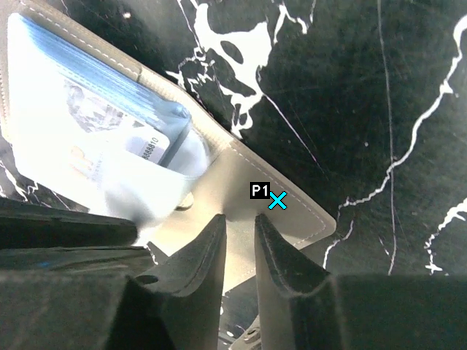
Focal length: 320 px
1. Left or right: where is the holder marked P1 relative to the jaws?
right
